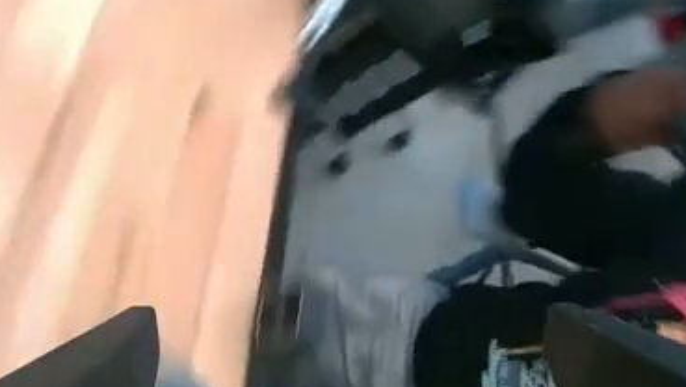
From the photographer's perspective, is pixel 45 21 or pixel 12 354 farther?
pixel 45 21

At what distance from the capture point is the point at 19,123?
0.377 m

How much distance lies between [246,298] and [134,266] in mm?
94

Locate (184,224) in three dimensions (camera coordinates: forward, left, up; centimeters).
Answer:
(44.1, 11.9, -2.3)

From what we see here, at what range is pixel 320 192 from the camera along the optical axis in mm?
1801

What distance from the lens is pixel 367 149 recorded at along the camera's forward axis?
2.035m

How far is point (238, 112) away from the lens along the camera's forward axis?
53.0 centimetres

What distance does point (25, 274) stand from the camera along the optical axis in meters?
0.343

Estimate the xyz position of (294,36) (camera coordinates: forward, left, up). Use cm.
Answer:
(63.4, 5.2, 16.4)

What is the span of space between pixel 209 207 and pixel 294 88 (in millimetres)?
186

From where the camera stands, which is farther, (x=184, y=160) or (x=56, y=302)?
(x=184, y=160)

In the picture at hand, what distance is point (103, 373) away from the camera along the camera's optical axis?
0.080 metres

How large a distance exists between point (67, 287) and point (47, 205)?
55 millimetres

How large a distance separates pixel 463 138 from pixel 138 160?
2.185 meters

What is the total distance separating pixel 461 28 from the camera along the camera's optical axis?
76.5cm

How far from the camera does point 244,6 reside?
1.949 ft

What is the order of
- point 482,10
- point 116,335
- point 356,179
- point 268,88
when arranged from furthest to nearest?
point 356,179 > point 482,10 > point 268,88 > point 116,335

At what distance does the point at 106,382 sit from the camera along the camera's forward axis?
81 mm

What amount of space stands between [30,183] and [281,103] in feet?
0.865

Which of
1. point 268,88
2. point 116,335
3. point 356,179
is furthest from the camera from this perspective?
point 356,179

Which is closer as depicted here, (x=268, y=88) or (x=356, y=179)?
(x=268, y=88)

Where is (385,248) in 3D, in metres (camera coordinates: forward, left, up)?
(1.898, -0.129, -0.173)

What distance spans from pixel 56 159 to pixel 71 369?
0.351 metres
